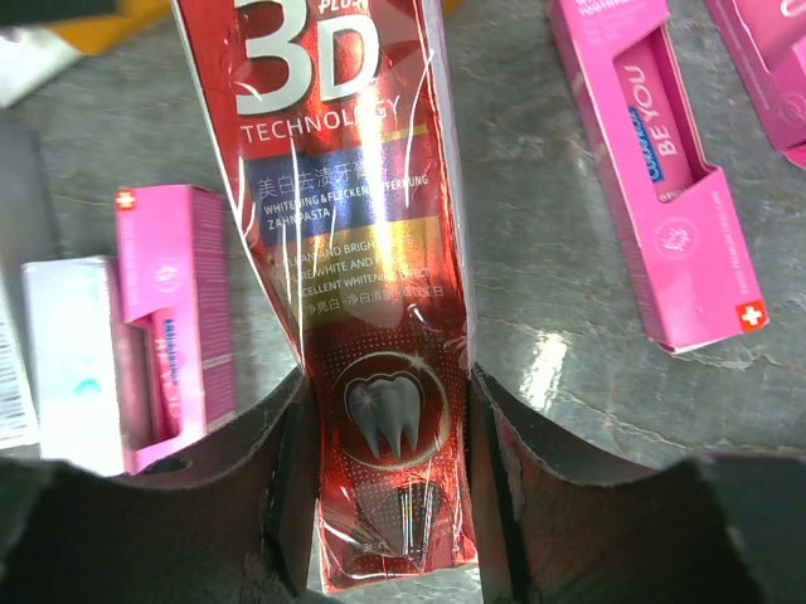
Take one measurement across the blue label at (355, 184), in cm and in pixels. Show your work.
Actual size ≈ 3.9 cm
Edge pixels: (255, 204), (417, 173)
Apparent size = √((417 − 255)² + (204 − 173)²) = 165 px
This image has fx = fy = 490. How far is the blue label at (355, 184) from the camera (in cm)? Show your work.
Depth = focal length × actual size / apparent size = 490 × 3.9 / 165 = 11.6 cm
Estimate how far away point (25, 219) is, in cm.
25.5
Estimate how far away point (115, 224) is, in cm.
26.7
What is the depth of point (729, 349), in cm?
21.7
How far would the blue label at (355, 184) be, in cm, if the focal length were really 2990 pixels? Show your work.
Depth = focal length × actual size / apparent size = 2990 × 3.9 / 165 = 70.7 cm
